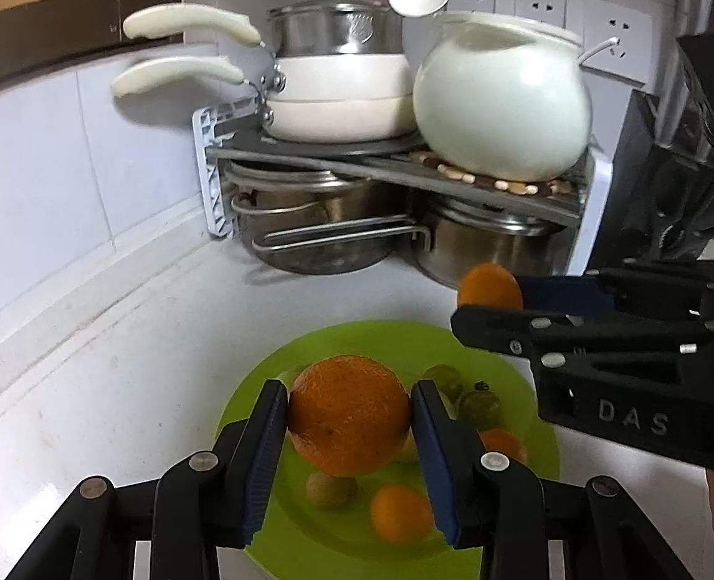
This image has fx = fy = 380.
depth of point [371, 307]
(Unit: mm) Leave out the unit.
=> 358
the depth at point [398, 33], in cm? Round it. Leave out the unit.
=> 32
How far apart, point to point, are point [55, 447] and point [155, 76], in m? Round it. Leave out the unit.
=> 0.33
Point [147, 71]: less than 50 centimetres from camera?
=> Yes.
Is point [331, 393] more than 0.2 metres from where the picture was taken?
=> No.
